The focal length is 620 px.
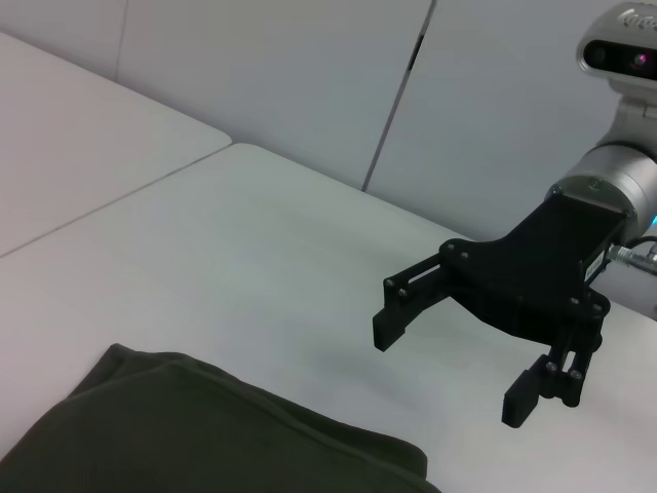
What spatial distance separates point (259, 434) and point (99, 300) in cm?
15.9

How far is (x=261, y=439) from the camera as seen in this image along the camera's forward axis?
1.281 ft

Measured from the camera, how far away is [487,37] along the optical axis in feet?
2.23

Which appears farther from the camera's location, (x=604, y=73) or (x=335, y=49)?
(x=335, y=49)

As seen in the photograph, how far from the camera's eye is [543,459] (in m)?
0.46

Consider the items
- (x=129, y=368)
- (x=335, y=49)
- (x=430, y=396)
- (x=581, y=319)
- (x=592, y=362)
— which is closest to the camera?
(x=581, y=319)

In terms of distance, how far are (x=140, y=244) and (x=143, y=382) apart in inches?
6.57

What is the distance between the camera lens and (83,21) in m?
0.82

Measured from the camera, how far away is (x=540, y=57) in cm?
67.1

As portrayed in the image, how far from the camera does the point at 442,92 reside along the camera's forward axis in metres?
0.72

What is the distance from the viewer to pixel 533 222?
1.233ft

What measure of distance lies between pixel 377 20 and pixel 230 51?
0.19m

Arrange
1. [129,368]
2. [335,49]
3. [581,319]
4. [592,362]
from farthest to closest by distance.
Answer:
[335,49] → [592,362] → [129,368] → [581,319]

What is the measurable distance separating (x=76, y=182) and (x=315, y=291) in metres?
0.25

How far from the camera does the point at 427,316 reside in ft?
1.90

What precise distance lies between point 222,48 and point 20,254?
0.41 metres

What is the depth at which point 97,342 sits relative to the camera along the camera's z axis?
42.0 cm

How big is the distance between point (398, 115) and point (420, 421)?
16.11 inches

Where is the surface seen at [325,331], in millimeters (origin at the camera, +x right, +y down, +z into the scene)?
(4, 66, 511)

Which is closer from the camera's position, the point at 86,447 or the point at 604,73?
the point at 86,447

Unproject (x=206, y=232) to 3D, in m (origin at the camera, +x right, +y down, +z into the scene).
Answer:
(-0.107, -0.017, 0.587)

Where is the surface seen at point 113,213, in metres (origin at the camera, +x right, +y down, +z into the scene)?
(-0.187, -0.034, 0.565)

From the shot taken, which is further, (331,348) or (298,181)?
(298,181)
